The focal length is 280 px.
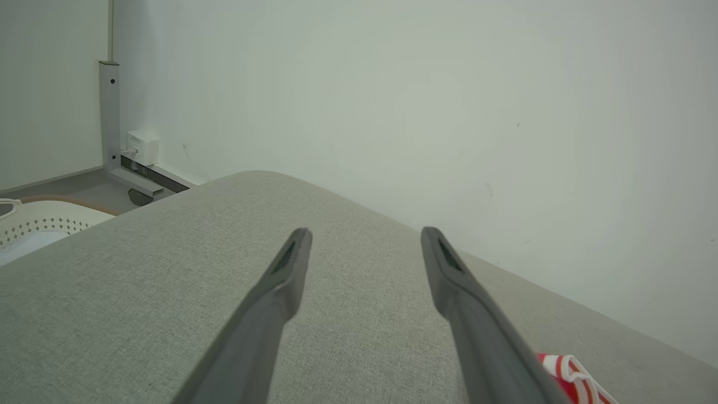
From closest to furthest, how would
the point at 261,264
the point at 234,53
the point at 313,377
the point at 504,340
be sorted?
the point at 504,340 < the point at 313,377 < the point at 261,264 < the point at 234,53

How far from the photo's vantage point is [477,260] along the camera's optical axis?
44.8 cm

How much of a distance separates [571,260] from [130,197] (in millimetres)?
1216

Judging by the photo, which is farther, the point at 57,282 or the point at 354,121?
the point at 354,121

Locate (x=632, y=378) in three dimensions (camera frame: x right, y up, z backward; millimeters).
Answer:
(328, -218, -303)

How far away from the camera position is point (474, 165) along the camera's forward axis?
25.24 inches

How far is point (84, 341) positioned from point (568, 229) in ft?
2.69

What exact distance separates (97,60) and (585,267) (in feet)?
4.18

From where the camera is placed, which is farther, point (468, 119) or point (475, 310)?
point (468, 119)

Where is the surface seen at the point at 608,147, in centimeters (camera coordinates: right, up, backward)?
(53.0, 10.1, -55.7)

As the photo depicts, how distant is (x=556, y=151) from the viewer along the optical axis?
0.58 m

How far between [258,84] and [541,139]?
2.261ft

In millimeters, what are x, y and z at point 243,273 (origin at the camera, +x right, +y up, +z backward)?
(-112, -77, -266)

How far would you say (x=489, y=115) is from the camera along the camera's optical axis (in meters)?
0.60

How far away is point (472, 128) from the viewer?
0.62 m

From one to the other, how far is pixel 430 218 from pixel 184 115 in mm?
762

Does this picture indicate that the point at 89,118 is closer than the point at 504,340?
No

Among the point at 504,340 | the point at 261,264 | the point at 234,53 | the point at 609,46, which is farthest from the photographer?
the point at 234,53

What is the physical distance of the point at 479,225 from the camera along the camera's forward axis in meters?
0.69

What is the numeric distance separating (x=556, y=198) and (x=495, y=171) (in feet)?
0.50

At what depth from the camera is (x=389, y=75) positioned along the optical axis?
0.62 meters

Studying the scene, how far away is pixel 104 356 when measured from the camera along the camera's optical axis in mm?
172

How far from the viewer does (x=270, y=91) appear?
0.70m
